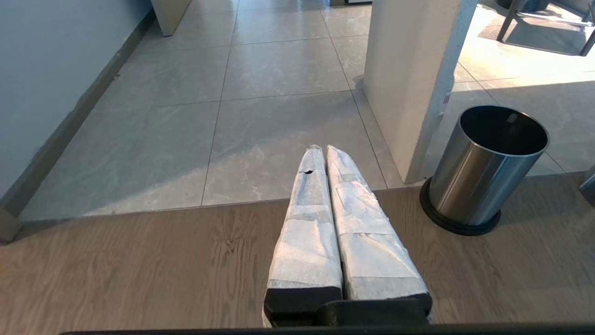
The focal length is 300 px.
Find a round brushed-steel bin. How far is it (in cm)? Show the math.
Pixel: (499, 141)
Opposite edges: (441, 226), (517, 110)
Size in pixels = sqrt((517 - 441)**2 + (226 - 110)**2) = 139 px
Real size ~ 36.2 cm
Distance = focal length * real size / size in pixels = 300 * 36.2 / 139 = 78.1 cm
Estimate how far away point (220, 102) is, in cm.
138.9
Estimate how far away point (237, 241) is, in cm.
87.8
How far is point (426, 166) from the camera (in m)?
1.046
